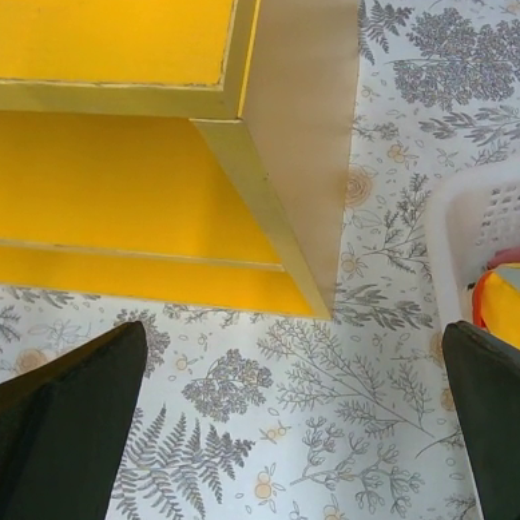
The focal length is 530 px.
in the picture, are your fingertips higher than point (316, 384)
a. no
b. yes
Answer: b. yes
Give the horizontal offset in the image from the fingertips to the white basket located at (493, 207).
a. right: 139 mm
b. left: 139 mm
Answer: a. right: 139 mm
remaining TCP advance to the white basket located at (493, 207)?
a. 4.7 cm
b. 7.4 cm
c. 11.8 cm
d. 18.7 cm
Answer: d. 18.7 cm
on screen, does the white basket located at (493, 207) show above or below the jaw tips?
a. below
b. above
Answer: b. above
